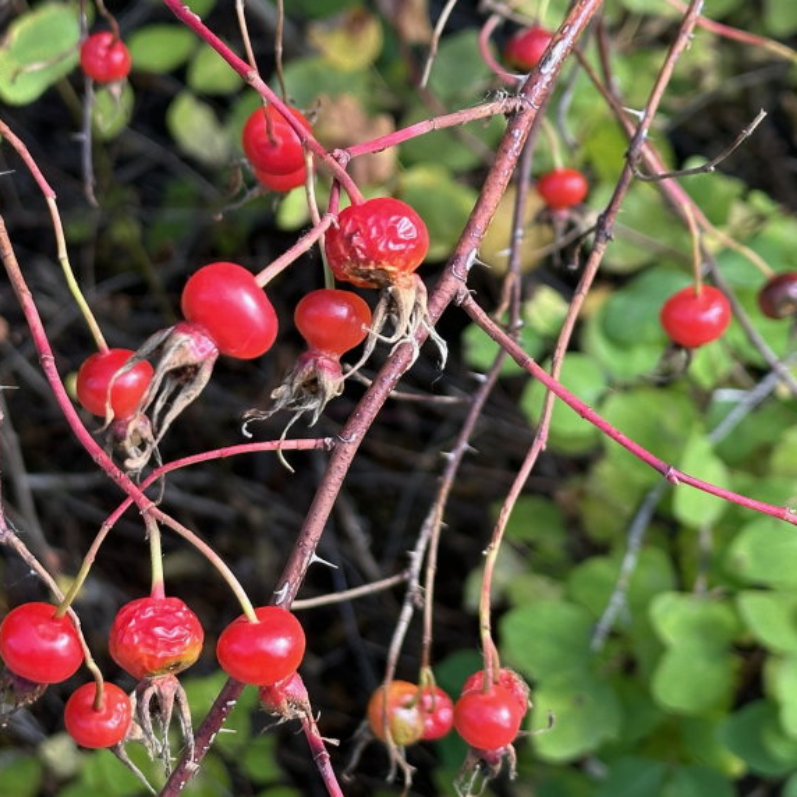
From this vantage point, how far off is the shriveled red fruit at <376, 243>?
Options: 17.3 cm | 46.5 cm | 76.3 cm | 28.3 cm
17.3 cm
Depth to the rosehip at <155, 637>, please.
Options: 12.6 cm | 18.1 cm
18.1 cm
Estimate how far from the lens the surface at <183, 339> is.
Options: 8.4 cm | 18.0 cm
18.0 cm
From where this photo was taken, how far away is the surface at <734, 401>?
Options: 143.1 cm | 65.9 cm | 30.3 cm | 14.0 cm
30.3 cm
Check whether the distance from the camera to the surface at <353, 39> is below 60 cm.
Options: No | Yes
Yes
